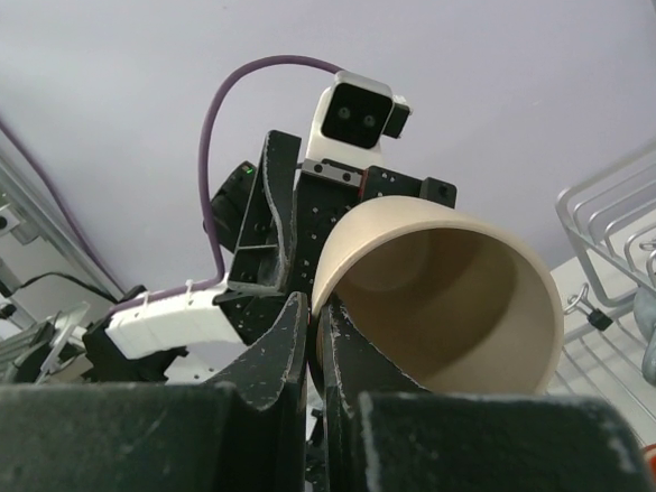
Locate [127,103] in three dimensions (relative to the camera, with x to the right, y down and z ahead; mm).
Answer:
(-315, -223, 683)

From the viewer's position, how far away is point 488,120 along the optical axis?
2.360ft

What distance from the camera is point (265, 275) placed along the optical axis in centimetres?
25.1

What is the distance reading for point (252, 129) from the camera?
0.706 m

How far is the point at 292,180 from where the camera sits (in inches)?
9.95

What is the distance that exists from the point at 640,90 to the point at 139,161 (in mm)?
833

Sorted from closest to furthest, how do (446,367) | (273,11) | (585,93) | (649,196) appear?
(446,367) < (273,11) < (585,93) < (649,196)

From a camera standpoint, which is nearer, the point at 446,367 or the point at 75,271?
the point at 446,367

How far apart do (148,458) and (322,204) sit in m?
0.263

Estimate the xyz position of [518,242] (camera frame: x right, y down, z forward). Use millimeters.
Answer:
(56, -1, 129)

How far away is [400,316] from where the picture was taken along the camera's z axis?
21.0 cm

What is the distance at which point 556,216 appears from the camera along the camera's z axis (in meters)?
0.782

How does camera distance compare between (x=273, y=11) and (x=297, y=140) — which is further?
(x=273, y=11)

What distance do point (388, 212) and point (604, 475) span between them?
128mm

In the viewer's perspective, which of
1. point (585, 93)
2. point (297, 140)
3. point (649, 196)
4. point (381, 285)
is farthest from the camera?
point (649, 196)

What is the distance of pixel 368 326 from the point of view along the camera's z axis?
201 mm

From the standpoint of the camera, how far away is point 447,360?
184mm

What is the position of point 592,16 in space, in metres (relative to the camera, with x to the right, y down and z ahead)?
(0.412, -0.358, 0.672)

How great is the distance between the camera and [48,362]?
671 millimetres

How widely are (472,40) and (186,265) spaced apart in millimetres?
602

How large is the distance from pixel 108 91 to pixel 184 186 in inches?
7.22

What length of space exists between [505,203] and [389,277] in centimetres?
62.5

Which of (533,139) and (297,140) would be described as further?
(533,139)
